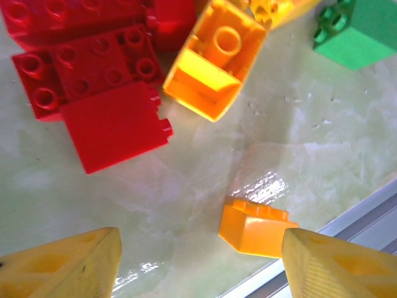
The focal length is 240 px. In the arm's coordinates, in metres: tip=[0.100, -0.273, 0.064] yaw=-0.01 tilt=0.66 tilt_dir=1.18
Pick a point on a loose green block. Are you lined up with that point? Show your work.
Loose green block: pixel (351, 37)
Going straight down, the gripper lands at: (177, 207)
Gap right in the image ≈ 0.101 m
Gap up in the image ≈ 0.104 m
Image right, in the arm's axes = (cos(yaw), sin(yaw)) = (cos(-0.01), sin(-0.01)) = (1.000, -0.010)
Image up, in the arm's axes = (-sin(yaw), cos(yaw)) = (0.010, 1.000)
Move = gap right × image right + gap up × image up = 0.101 × (1.000, -0.010) + 0.104 × (0.010, 1.000) = (0.102, 0.103) m
Goal = tip + move = (0.100, -0.273) + (0.102, 0.103) = (0.202, -0.170) m
Length of the move = √(0.102² + 0.103²) = 0.145 m
Lined up (within 0.02 m)? 0.145 ≥ 0.02, so no
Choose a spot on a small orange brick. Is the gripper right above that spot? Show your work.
Small orange brick: pixel (256, 226)
Going straight down, the gripper lands at: (177, 207)
Gap right in the image ≈ 0.034 m
Gap up in the image ≈ -0.007 m
Image right, in the arm's axes = (cos(yaw), sin(yaw)) = (cos(-0.01), sin(-0.01)) = (1.000, -0.010)
Image up, in the arm's axes = (-sin(yaw), cos(yaw)) = (0.010, 1.000)
Move = gap right × image right + gap up × image up = 0.034 × (1.000, -0.010) + (-0.007) × (0.010, 1.000) = (0.034, -0.007) m
Goal = tip + move = (0.100, -0.273) + (0.034, -0.007) = (0.134, -0.280) m
Length of the move = √(0.034² + (-0.007)²) = 0.035 m
Lined up (within 0.02 m)? 0.035 ≥ 0.02, so no
